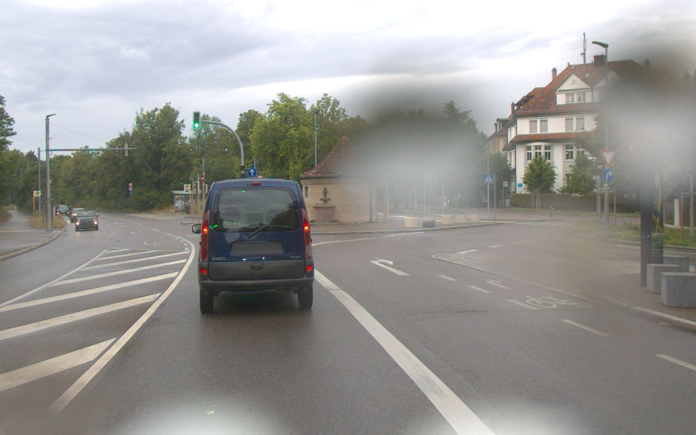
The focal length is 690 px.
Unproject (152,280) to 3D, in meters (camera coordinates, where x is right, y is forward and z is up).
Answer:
(-4.13, 14.54, -1.27)

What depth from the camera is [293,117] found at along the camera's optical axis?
2814 inches

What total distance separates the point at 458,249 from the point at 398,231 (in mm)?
10096

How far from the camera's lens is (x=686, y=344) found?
7765 mm

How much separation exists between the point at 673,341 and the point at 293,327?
4461 mm

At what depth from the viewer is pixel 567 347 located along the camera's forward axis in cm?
745

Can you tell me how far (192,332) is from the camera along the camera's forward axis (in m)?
8.23

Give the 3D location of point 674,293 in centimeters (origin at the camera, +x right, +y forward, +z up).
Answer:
(472, 1004, -105)

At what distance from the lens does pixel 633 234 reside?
2944 cm

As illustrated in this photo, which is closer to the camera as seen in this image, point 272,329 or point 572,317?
point 272,329

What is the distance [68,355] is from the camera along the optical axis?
7193mm

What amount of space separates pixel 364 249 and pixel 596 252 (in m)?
7.68

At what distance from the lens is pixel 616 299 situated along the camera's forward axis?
10794mm

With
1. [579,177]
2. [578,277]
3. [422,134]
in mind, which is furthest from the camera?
[579,177]

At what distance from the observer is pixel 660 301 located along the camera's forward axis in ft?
34.5

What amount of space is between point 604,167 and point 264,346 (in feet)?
101

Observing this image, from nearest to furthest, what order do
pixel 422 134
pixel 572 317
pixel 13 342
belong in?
pixel 13 342 → pixel 572 317 → pixel 422 134

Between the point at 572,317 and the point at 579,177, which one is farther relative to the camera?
the point at 579,177

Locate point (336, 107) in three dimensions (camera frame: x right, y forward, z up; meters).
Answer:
(-1.26, 74.67, 11.41)

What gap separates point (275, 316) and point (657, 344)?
4.70 metres

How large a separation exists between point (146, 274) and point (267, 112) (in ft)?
188

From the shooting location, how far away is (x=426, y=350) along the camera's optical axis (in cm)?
714

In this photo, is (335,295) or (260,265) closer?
(260,265)
